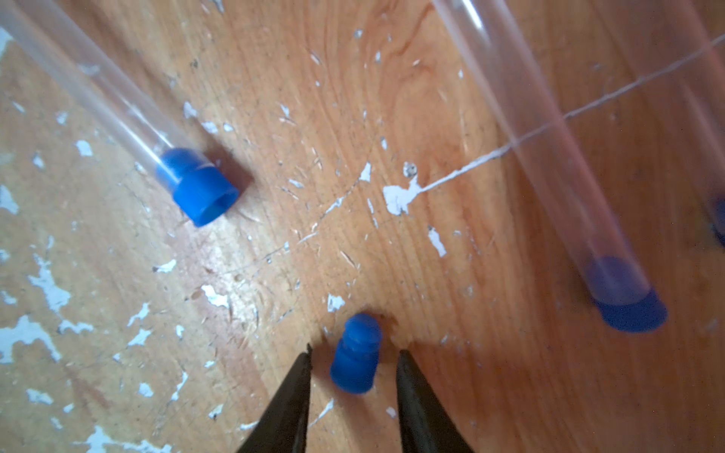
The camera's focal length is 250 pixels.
### Which side of the blue stopper @ (356,359) needs a block so the bare tube @ (484,30) can't slide sideways into it, right or left, from the camera's view?
right

### Suppose a hand presses on the camera-view left side of the bare tube @ (484,30) and shoves it sideways; will the bare tube @ (484,30) go away from the gripper or toward the gripper?
away from the gripper

